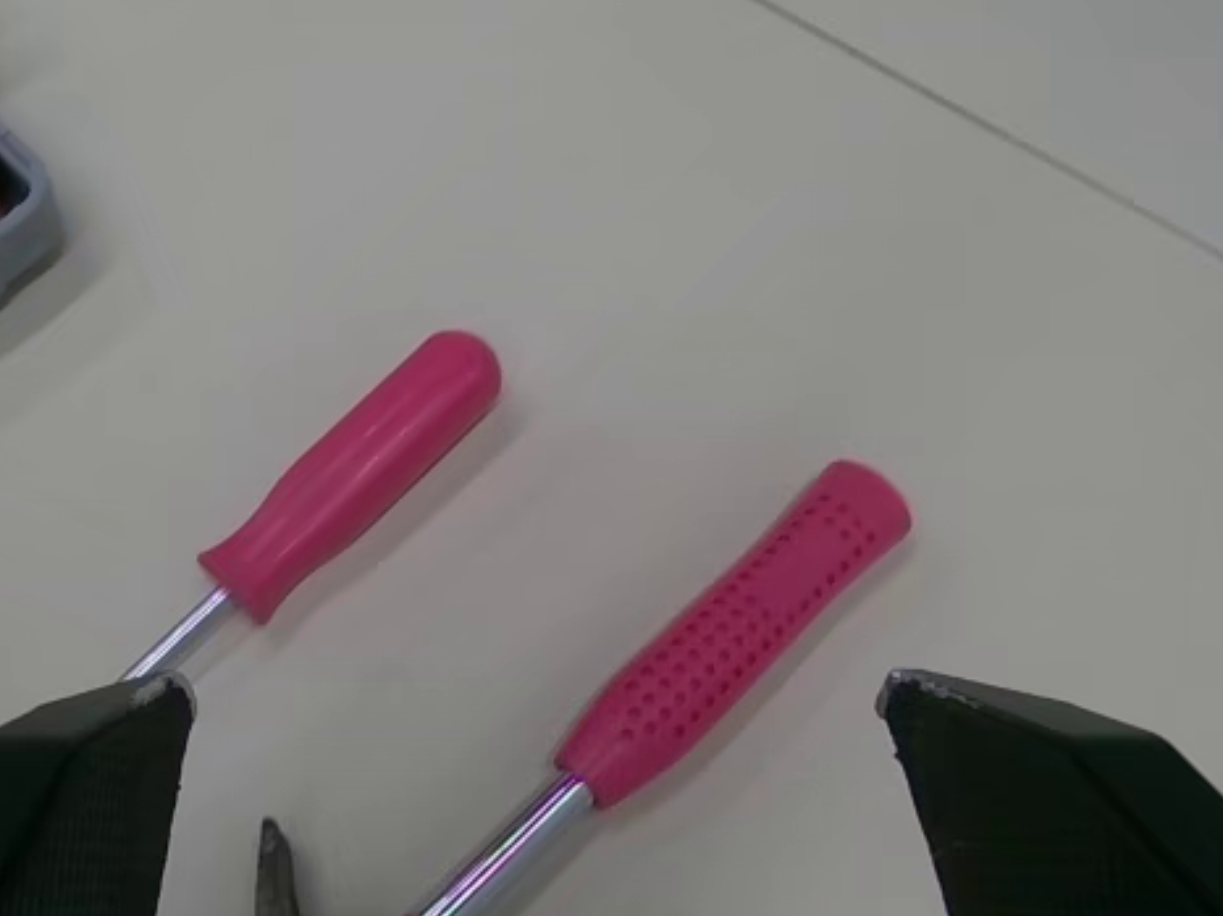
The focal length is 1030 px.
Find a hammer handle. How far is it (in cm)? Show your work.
Location: (681, 683)
Endpoints: (698, 600), (767, 668)
Apparent span = sqrt((767 - 698)^2 + (668 - 600)^2) = 97 px
Physical span ≈ 2.1 cm
Depth = focal length * physical span / apparent span = 1030 * 2.1 / 97 = 22.3 cm
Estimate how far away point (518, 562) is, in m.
0.244
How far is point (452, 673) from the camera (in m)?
0.234
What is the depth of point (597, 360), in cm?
26.5
